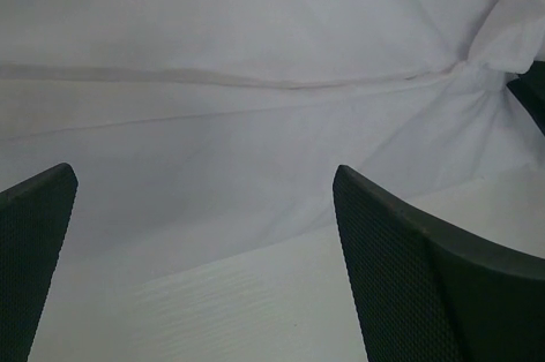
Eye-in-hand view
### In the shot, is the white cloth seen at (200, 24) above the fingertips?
yes

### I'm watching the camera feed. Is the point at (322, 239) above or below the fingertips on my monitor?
below

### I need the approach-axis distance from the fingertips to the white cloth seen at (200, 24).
10.5 cm

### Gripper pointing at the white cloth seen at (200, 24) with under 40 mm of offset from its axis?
yes

